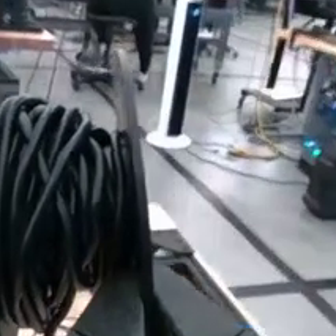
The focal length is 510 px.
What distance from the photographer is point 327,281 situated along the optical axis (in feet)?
7.160

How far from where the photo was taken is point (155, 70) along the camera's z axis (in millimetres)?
4640

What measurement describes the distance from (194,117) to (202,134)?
15.60 inches

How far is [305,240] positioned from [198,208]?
53.1 centimetres

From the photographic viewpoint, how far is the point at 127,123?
11.4cm

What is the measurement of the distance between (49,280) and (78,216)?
17 mm

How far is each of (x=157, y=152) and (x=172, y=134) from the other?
297 mm

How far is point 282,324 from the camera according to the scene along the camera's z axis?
186.9cm

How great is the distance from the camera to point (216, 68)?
4866 mm

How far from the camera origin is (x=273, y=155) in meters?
3.535

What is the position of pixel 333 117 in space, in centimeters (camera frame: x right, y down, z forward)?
(96.5, -29.3, 321.9)

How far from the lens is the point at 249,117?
4.095m

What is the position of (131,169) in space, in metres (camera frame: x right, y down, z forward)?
(-0.008, 0.000, 0.108)

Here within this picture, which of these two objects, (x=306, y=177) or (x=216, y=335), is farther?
(x=306, y=177)

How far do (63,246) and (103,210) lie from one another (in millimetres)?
12

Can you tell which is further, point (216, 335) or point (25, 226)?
point (25, 226)

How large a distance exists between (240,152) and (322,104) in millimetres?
572

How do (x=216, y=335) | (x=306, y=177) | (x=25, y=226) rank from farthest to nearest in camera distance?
1. (x=306, y=177)
2. (x=25, y=226)
3. (x=216, y=335)

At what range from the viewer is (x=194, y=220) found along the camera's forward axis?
8.236 ft

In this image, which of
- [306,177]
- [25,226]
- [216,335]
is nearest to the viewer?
[216,335]

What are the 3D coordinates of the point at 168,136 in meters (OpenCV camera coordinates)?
(-0.015, -0.213, 3.546)

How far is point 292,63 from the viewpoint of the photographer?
4.336 m
